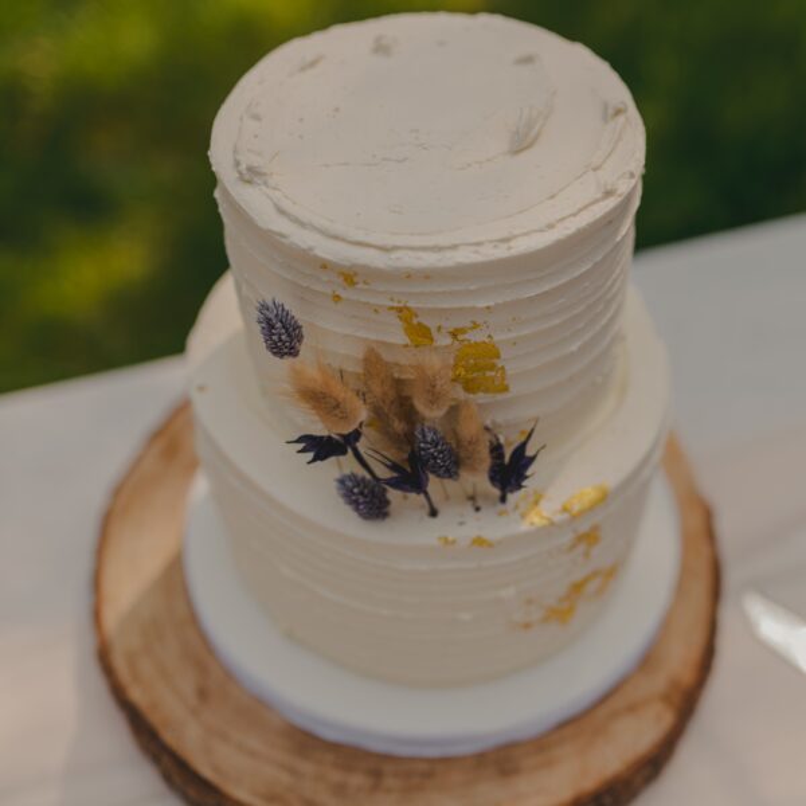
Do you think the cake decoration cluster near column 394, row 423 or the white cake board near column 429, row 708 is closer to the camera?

the cake decoration cluster

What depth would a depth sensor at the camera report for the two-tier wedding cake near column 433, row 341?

approx. 63.3 centimetres

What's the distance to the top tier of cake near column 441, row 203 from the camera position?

approx. 63.0 centimetres

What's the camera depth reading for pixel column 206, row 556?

approx. 81.1 centimetres

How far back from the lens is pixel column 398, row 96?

approx. 67.0 centimetres

